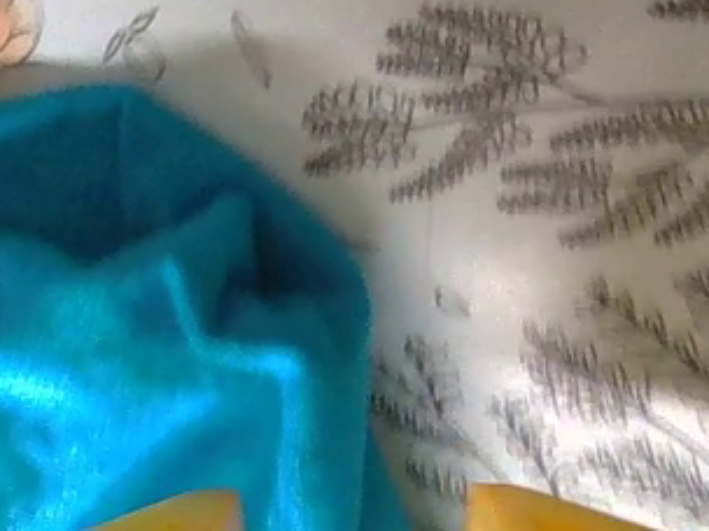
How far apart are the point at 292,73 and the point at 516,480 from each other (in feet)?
0.189

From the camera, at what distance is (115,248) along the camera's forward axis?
4.44 inches

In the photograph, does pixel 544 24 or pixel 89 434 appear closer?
pixel 544 24

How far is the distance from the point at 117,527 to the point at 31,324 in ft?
0.115

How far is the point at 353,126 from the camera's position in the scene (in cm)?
9.7

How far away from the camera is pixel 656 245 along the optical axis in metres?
0.090

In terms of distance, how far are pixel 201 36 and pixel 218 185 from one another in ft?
0.057

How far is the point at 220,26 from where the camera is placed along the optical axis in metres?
0.096

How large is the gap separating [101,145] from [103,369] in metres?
0.027

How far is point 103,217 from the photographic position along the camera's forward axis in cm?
11.2

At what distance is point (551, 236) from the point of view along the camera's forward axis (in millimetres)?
94

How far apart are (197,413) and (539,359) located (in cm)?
4.0

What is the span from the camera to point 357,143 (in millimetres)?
98

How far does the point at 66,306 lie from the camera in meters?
0.106

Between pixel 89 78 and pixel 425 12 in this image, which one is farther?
pixel 89 78

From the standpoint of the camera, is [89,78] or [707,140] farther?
[89,78]

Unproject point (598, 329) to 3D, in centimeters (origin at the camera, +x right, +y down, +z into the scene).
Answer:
(2.6, 0.7, 9.8)

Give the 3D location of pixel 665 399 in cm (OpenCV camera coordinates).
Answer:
(3.4, 1.4, 10.0)

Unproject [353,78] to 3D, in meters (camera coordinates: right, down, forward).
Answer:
(0.000, -0.020, 0.093)

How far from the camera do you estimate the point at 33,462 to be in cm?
12.2

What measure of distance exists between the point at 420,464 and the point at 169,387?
3.5cm
